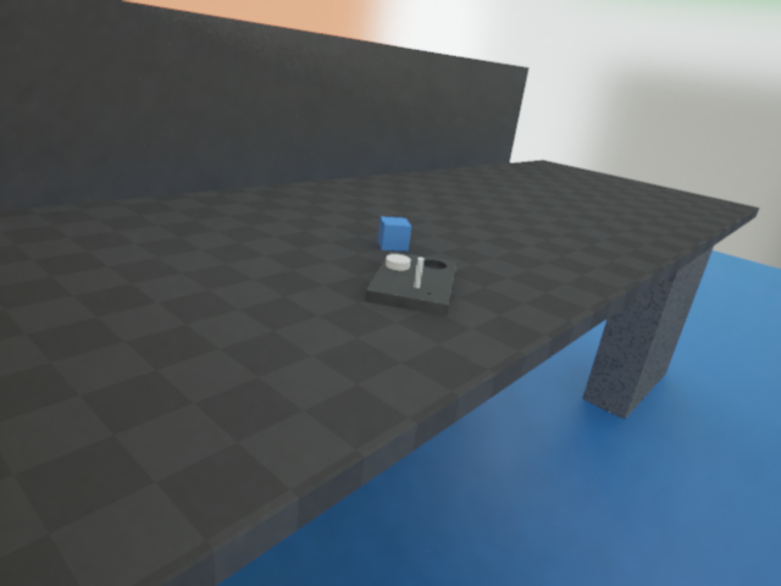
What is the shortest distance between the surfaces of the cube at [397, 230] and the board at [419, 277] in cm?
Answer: 4.2
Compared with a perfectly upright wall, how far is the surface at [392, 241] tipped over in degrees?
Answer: 0
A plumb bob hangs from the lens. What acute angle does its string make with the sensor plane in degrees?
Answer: 23
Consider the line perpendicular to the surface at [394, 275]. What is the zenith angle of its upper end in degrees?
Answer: 1
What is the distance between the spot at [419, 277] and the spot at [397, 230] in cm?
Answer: 16.8
